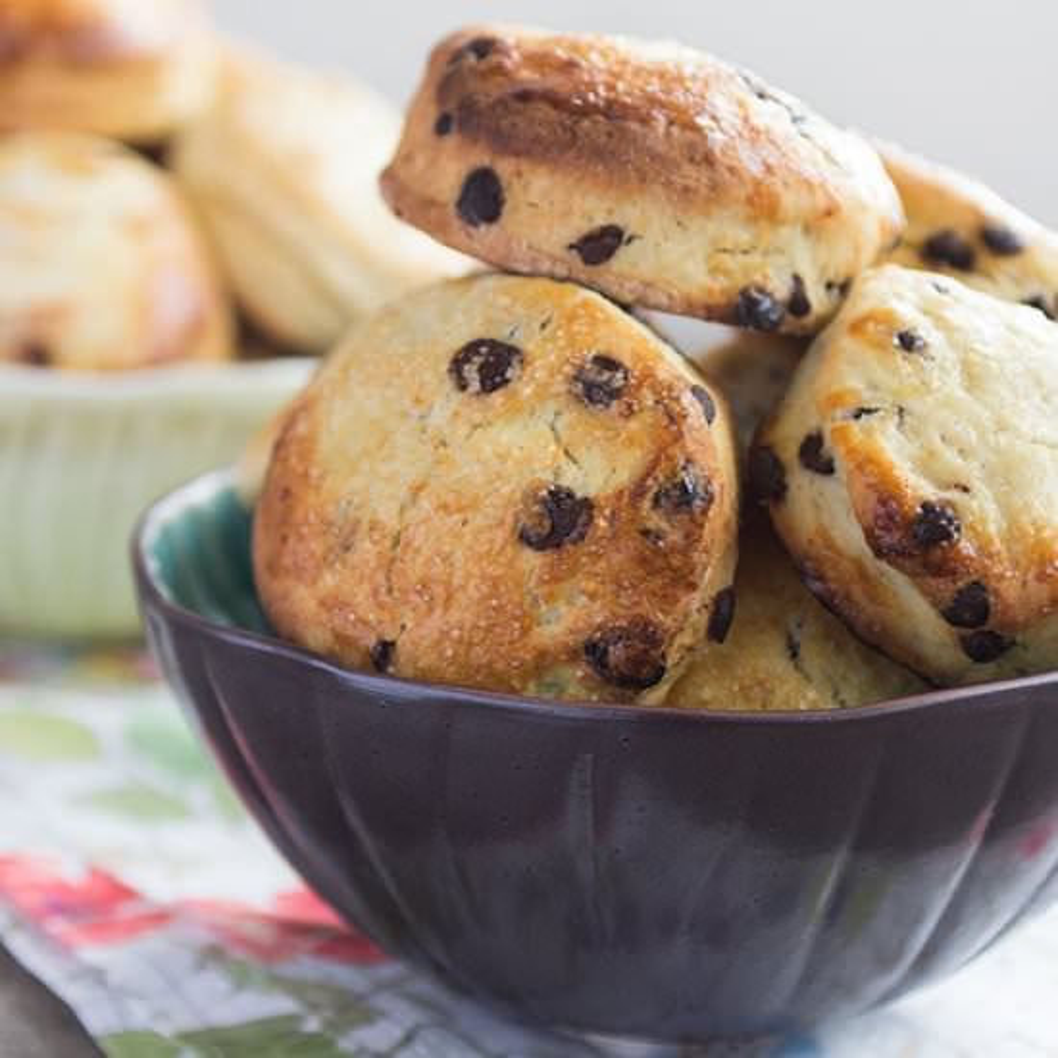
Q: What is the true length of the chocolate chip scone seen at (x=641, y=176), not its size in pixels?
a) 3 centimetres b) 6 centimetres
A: b
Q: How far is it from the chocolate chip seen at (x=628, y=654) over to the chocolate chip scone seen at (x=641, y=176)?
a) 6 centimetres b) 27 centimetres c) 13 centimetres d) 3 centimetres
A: a
